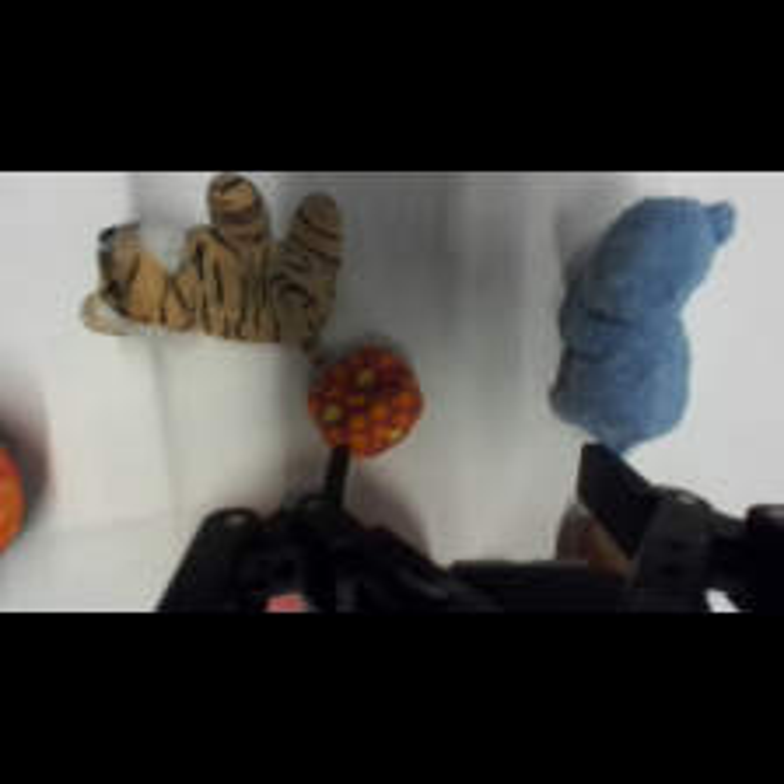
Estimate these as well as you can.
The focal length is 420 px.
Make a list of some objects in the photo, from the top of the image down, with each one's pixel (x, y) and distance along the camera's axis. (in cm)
plush tiger toy: [229, 278]; 20.5 cm
blue plush bear: [624, 379]; 26.0 cm
orange patterned ball: [372, 400]; 24.9 cm
orange patterned ball: [12, 512]; 24.4 cm

